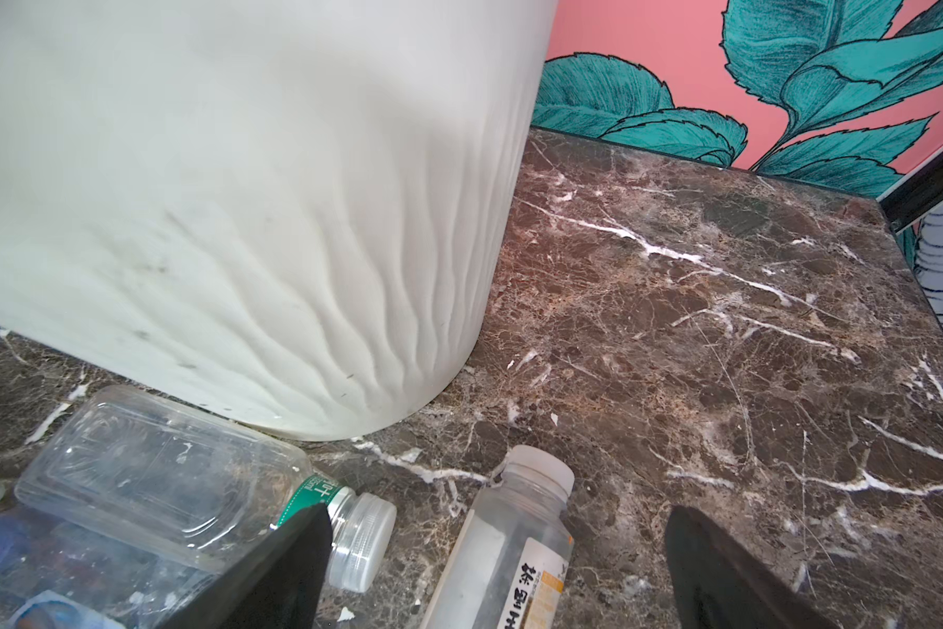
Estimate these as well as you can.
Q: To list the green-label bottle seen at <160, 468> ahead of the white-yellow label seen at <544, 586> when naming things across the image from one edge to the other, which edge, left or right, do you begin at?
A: left
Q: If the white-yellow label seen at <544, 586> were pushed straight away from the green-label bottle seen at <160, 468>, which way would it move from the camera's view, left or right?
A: right
